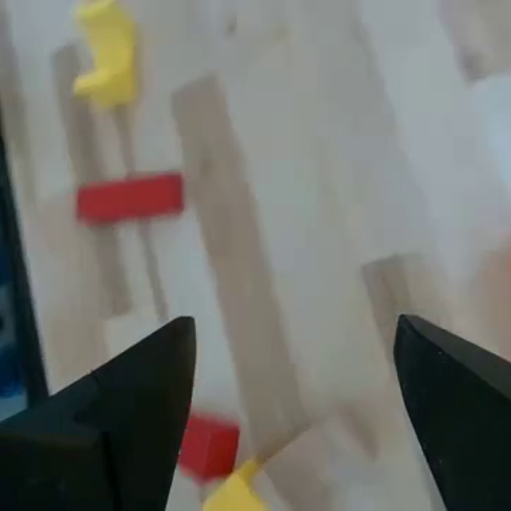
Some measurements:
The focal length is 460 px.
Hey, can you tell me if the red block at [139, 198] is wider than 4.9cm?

nope

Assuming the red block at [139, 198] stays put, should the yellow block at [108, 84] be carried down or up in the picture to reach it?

down

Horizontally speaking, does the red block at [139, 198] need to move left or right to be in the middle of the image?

right

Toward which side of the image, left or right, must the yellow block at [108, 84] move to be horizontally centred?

right

